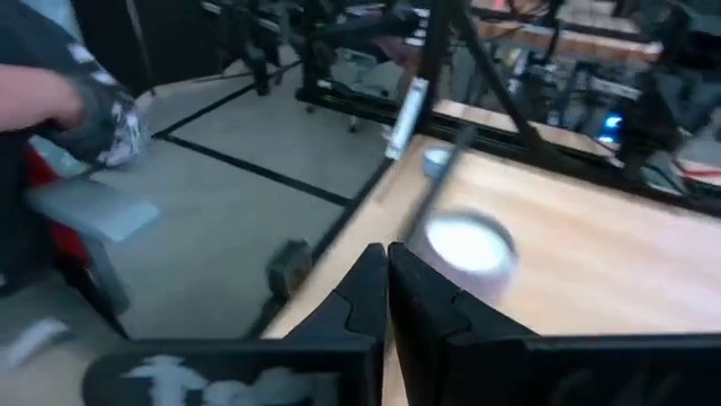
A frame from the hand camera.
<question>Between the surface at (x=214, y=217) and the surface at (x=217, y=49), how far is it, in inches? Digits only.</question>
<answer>62.9</answer>
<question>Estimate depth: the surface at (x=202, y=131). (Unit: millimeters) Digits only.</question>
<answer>2160</answer>
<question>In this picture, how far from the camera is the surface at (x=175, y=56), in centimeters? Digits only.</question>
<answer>246.4</answer>
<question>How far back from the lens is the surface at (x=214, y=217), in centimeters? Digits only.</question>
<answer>163.4</answer>
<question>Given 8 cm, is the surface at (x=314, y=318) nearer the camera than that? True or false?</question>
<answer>True.</answer>
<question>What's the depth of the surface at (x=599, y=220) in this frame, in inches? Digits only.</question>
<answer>12.5</answer>
